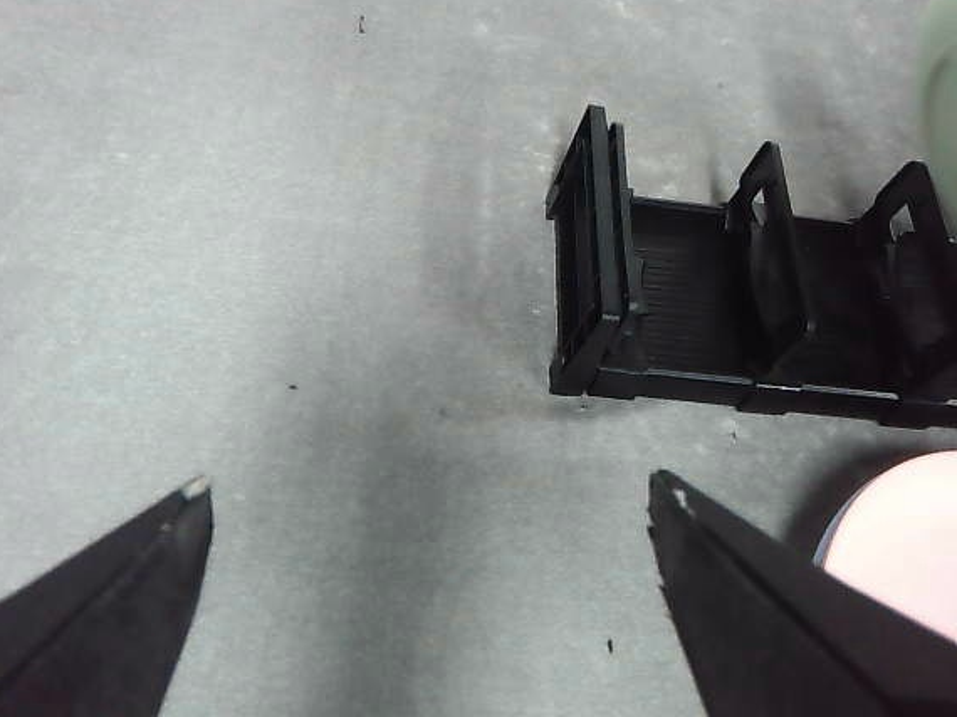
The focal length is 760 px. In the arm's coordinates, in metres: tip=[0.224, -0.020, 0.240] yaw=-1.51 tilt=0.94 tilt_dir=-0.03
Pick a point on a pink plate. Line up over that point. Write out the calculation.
Pink plate: pixel (897, 539)
Going straight down, the gripper lands at: (371, 685)
Gap right in the image ≈ 0.242 m
Gap up in the image ≈ 0.062 m
Image right, in the arm's axes = (cos(yaw), sin(yaw)) = (cos(-1.51), sin(-1.51)) = (0.061, -0.998)
Image up, in the arm's axes = (-sin(yaw), cos(yaw)) = (0.998, 0.061)
Move = gap right × image right + gap up × image up = 0.242 × (0.061, -0.998) + 0.062 × (0.998, 0.061) = (0.077, -0.238) m
Goal = tip + move = (0.224, -0.020) + (0.077, -0.238) = (0.301, -0.258) m
Length of the move = √(0.077² + (-0.238)²) = 0.250 m
Lined up before moving (within 0.02 m)? 0.250 ≥ 0.02, so no
